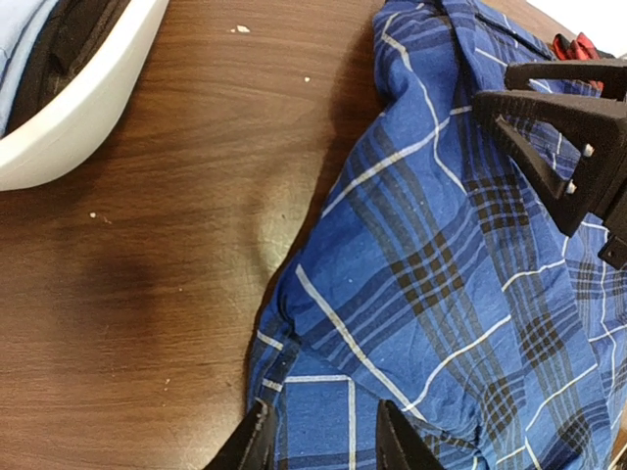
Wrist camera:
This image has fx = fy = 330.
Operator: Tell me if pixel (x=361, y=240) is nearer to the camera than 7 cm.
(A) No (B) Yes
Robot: A
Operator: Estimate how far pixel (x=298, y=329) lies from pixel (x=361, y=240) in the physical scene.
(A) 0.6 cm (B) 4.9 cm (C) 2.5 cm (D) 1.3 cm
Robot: B
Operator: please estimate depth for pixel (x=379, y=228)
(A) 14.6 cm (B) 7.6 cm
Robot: A
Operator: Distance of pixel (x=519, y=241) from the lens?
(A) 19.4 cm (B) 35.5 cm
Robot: A
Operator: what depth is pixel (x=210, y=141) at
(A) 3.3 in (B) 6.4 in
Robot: B
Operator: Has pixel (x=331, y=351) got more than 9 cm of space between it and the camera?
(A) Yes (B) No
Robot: A
